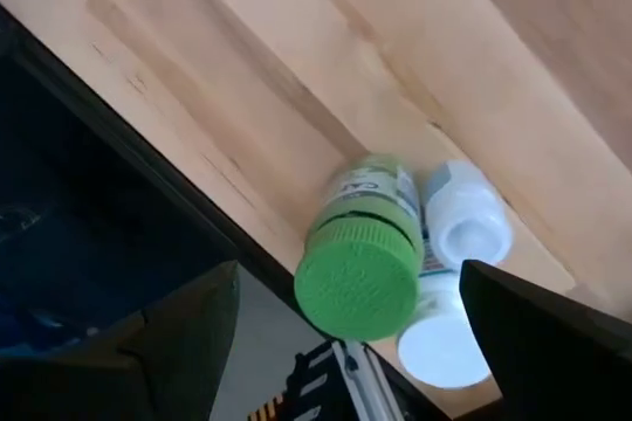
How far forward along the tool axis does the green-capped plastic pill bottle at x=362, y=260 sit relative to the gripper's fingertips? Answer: 16mm
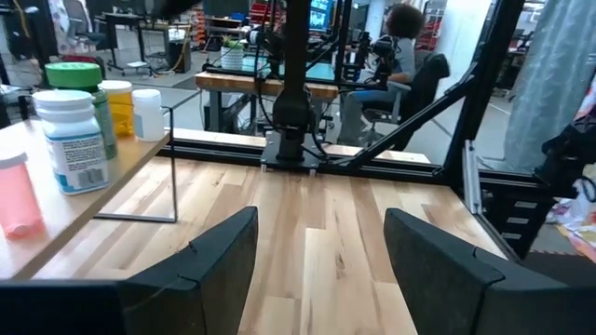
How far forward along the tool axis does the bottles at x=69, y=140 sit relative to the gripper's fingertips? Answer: 146mm
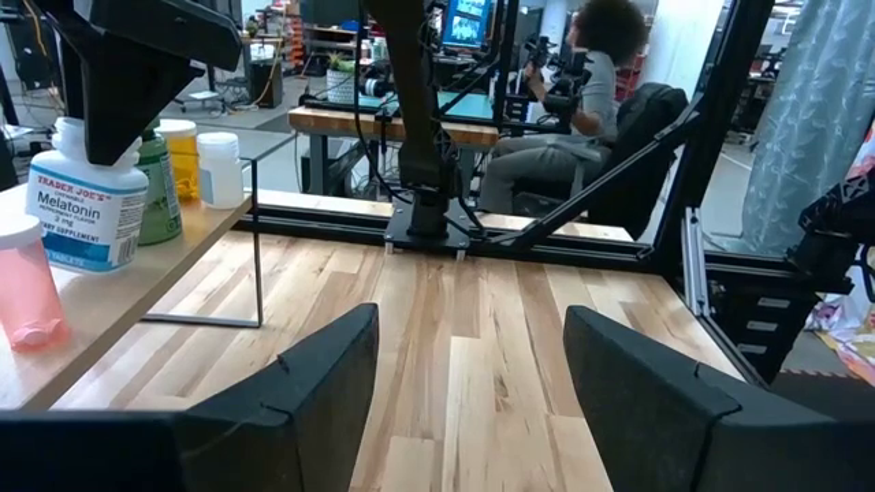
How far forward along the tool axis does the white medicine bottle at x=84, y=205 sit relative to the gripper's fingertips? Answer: 145mm
